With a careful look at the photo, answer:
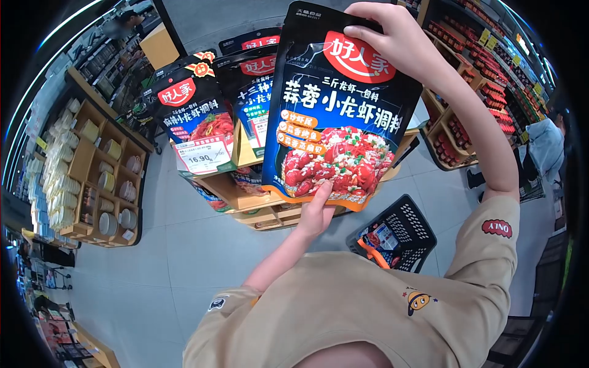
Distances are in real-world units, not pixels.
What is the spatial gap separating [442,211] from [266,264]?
2.131 metres

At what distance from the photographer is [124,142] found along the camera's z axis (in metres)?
1.502

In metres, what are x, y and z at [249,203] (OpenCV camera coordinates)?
(-0.197, 0.055, 0.867)

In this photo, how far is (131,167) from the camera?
1.590 meters

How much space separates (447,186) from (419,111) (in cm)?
177.1

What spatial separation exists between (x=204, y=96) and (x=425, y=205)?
2.032m

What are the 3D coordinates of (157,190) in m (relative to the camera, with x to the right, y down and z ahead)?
(-1.509, -0.014, 1.724)

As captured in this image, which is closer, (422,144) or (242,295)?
(242,295)

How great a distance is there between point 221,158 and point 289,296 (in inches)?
13.91

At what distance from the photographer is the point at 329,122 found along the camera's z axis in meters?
0.203

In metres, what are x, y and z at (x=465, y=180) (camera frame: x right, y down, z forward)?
(2.072, -0.131, 1.530)

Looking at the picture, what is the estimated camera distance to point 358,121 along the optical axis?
20.2 cm

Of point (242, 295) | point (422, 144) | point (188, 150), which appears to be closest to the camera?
point (242, 295)

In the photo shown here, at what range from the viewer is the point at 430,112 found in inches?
54.69

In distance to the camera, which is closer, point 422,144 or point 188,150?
point 188,150

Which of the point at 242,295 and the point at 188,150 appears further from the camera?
the point at 188,150

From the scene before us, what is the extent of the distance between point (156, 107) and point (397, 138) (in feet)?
1.610

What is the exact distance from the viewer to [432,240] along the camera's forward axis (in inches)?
35.55

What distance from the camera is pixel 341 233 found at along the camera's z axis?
1.429m

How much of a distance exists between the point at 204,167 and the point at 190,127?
0.119 m

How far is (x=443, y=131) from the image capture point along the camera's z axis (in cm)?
138.2

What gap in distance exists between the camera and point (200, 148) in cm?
41.0

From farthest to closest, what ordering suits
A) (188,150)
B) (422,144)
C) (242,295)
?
1. (422,144)
2. (188,150)
3. (242,295)
